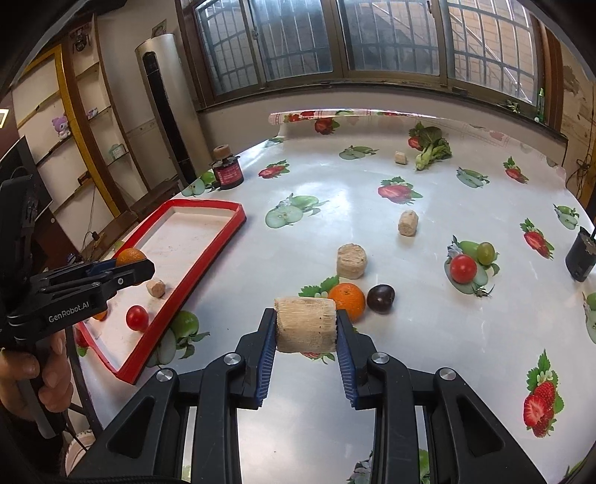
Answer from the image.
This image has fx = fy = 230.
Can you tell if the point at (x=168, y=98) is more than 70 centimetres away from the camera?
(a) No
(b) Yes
(b)
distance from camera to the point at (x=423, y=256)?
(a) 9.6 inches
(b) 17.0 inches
(a)
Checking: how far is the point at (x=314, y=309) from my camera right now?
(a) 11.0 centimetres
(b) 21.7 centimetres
(a)
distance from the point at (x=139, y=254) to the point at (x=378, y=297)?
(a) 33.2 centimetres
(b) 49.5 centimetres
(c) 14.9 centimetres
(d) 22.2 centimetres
(d)
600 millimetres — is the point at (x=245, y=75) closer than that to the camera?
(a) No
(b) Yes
(a)
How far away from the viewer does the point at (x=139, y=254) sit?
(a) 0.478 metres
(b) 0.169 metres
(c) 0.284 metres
(b)
